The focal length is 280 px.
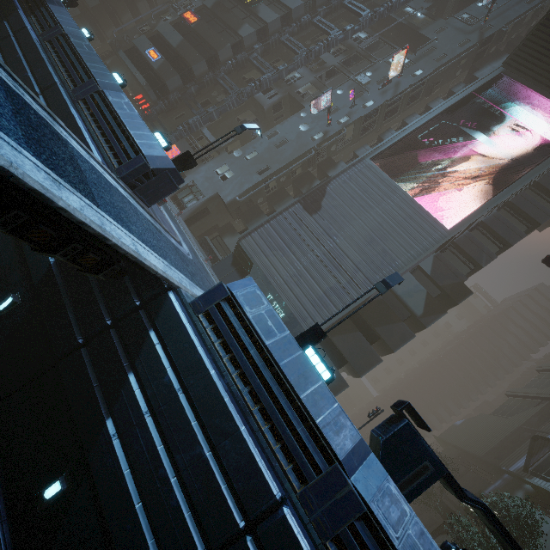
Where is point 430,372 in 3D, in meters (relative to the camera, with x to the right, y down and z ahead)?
(42.09, 26.47, 74.62)

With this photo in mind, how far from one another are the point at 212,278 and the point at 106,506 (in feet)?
42.1

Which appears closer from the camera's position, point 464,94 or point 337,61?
point 464,94

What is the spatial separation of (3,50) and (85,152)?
12547 millimetres

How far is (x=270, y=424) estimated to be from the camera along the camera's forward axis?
6.86m

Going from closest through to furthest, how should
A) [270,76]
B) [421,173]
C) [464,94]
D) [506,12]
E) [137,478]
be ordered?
1. [137,478]
2. [464,94]
3. [270,76]
4. [506,12]
5. [421,173]

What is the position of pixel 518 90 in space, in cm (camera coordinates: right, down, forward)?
(3272, -2476, 3694)

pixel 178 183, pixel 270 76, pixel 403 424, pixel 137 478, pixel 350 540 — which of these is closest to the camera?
pixel 350 540

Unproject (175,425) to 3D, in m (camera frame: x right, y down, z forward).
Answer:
(-2.40, 3.64, 6.64)

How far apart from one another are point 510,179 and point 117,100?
46.6 metres

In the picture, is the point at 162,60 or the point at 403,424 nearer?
the point at 403,424

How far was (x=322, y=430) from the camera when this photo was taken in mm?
6660

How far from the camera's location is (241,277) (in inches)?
821

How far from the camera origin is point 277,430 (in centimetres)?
693

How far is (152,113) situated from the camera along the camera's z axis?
26891 mm

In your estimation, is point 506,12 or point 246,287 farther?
point 506,12

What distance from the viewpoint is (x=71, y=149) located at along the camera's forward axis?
703cm

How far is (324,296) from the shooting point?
733 inches

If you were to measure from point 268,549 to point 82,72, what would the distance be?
1935 centimetres

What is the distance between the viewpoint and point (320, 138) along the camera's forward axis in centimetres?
2544

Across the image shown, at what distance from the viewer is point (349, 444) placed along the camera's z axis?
22.0 feet

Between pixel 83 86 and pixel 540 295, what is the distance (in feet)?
351

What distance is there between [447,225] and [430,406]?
5514 centimetres
